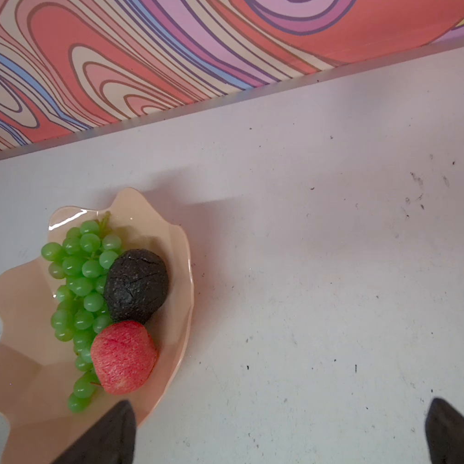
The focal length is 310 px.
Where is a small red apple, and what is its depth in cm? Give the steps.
Pixel: (123, 349)
Endpoints: (108, 325), (139, 386)
Size in pixels = sqrt((139 - 108)^2 + (386 - 325)^2) = 68 px
Actual size ≈ 5.9 cm
Distance from the camera = focal length * actual size / size in pixels = 310 * 5.9 / 68 = 26.9 cm
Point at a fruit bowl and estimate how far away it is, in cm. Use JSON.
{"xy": [21, 382], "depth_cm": 31.9}
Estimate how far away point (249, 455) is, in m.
0.274
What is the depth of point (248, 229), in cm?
35.3
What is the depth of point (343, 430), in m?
0.260
